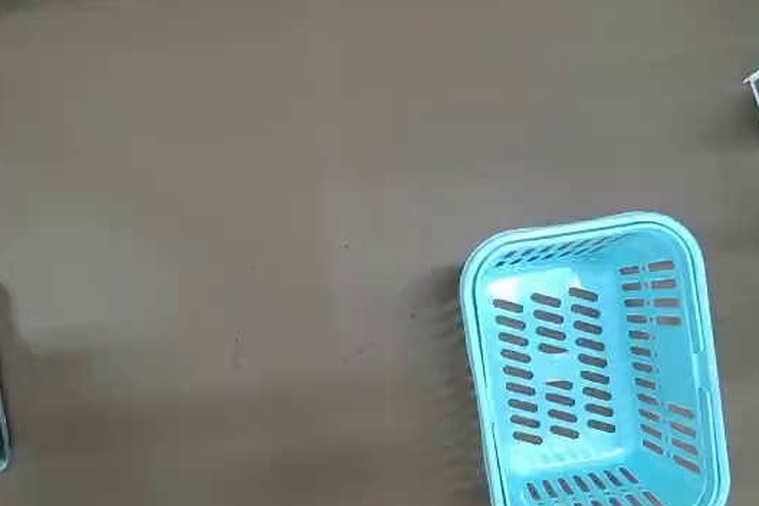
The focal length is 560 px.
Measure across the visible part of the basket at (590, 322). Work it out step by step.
Physical size ≈ 19.6 cm
Opposite edges: (478, 401), (714, 367)
Apparent size = √((714 - 478)² + (401 - 367)²) = 238 px
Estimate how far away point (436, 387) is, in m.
0.599
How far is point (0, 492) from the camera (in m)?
0.594
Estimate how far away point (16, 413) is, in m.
0.589
